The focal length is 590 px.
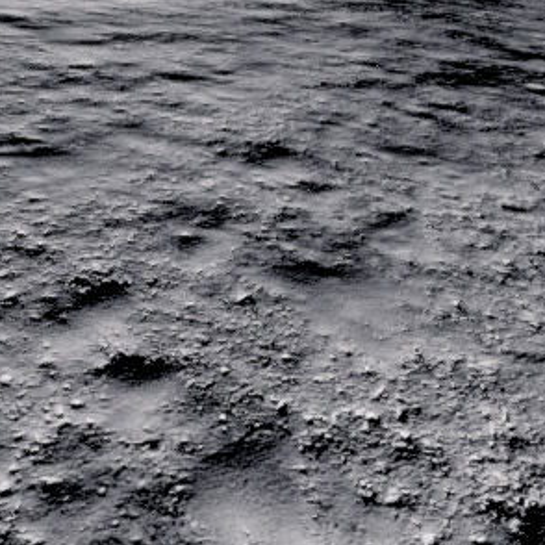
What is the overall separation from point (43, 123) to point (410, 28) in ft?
38.4

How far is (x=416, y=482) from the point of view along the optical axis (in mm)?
4993

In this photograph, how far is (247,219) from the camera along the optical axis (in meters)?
7.42

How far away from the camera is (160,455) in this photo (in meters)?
4.69

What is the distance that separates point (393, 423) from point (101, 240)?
3559mm

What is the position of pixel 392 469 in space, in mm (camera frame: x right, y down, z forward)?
(894, 1495, 5038)

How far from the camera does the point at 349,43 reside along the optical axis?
47.0ft

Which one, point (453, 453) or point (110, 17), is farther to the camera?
point (110, 17)

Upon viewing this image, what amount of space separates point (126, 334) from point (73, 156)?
351 centimetres

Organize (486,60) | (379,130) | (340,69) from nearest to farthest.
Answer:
(379,130) < (340,69) < (486,60)

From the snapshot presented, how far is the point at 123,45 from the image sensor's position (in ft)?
38.8

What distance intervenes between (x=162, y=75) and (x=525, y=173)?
660cm

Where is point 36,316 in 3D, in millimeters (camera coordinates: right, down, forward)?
(-2255, 401, 5511)

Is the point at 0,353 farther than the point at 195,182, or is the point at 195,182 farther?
the point at 195,182

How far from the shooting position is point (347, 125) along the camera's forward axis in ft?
33.9

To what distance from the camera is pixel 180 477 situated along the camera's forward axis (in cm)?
459

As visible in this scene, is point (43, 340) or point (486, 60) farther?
point (486, 60)

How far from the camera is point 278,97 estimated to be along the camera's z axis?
10.8 metres

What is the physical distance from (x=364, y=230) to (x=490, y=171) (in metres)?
3.42

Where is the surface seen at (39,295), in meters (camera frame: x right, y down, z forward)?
(-2.31, 0.22, 5.72)

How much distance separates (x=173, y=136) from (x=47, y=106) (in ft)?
7.22

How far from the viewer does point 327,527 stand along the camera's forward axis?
14.9 feet

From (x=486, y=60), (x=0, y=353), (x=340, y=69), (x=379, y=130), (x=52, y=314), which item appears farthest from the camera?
(x=486, y=60)
